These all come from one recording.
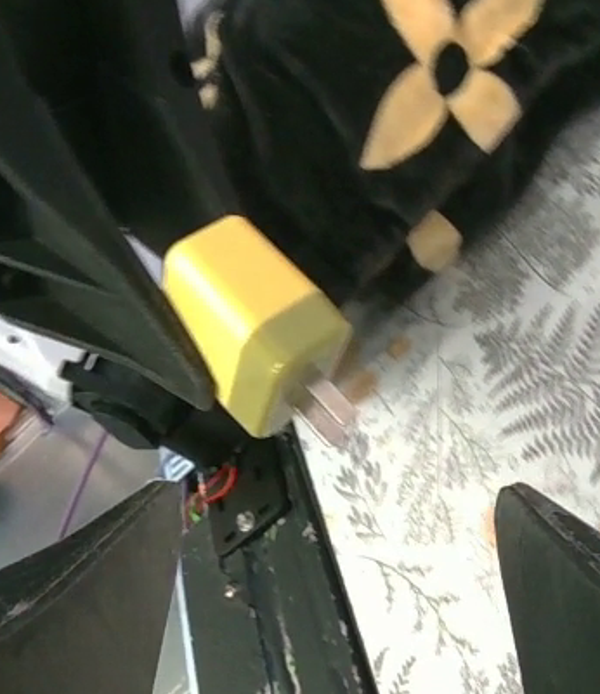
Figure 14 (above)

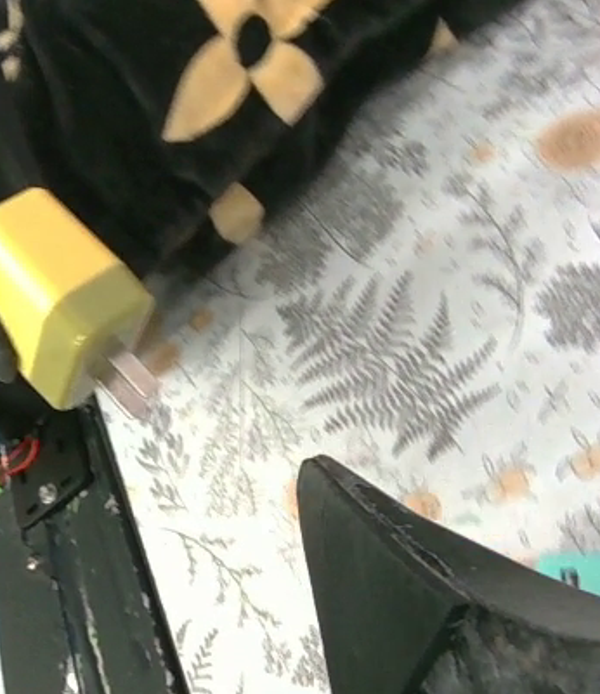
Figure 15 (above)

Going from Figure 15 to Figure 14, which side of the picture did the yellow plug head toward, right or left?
right
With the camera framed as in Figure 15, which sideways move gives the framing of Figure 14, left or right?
left
